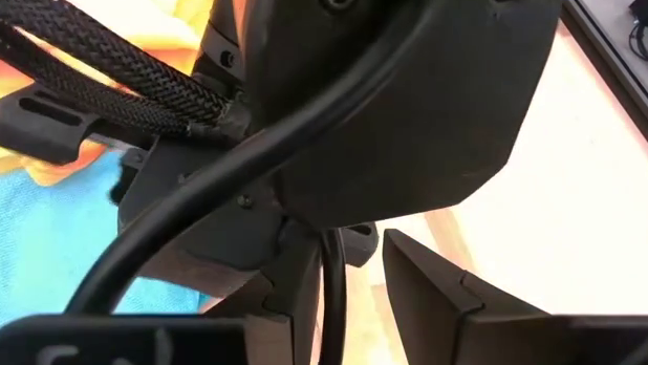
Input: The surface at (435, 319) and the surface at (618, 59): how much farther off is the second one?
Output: 31 cm.
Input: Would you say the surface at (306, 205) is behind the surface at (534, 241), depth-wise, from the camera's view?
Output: No.
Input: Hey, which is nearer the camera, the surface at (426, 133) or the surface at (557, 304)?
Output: The surface at (426, 133).
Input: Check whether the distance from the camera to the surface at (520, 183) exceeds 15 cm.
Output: Yes.
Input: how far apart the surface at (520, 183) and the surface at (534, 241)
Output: 6 cm.
